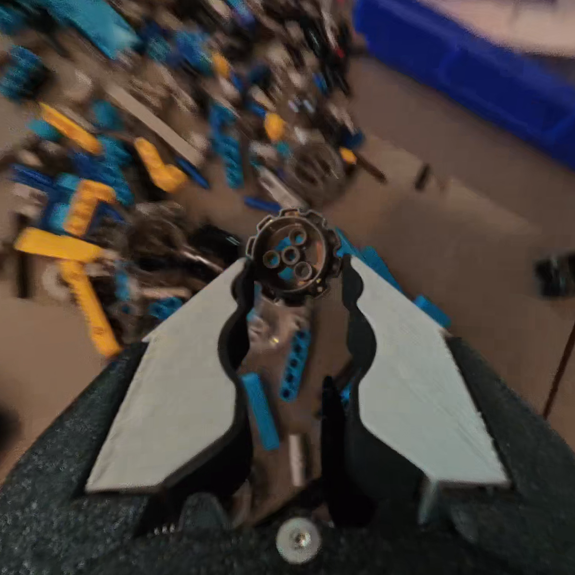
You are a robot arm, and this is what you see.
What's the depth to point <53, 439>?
7.0 centimeters.
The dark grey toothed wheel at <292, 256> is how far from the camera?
15.4 centimeters.
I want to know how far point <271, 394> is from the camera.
20.1 centimeters.
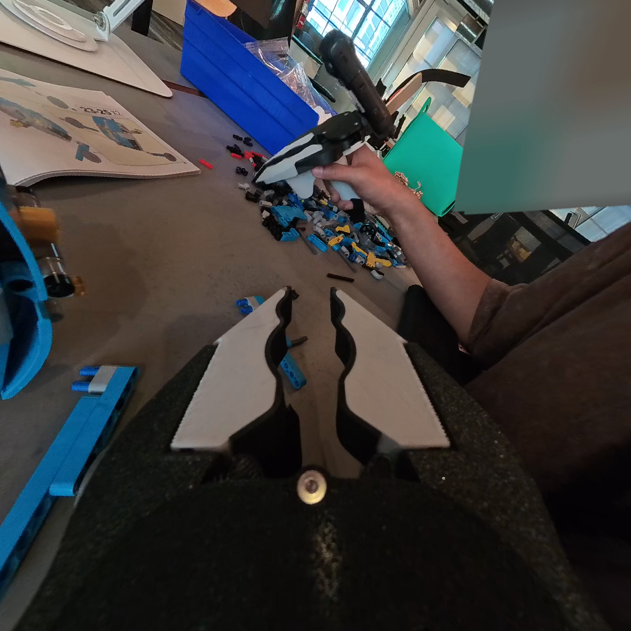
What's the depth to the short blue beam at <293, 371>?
20.1 centimeters.
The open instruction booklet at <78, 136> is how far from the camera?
22.3 centimeters.
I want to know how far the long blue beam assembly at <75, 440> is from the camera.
10.9 centimeters.
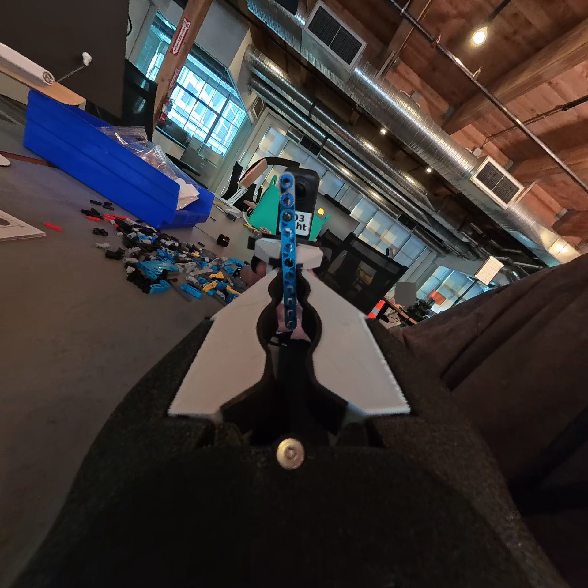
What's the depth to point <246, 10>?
392.0 centimeters.
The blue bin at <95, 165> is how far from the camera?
44.8 centimeters.
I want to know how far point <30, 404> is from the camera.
14.2 centimeters.
